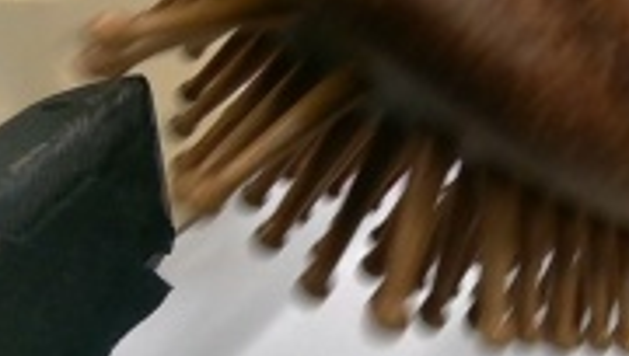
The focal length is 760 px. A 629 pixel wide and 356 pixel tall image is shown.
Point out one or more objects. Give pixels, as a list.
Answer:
- brush (473,12)

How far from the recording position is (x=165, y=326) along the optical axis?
25.8 centimetres

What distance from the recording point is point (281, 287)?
0.269 meters

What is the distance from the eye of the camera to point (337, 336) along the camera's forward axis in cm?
25.4

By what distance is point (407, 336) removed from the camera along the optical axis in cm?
25.3

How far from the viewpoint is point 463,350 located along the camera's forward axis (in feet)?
0.816

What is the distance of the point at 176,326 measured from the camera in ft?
0.845

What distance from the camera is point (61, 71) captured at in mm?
207

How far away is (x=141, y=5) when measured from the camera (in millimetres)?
213
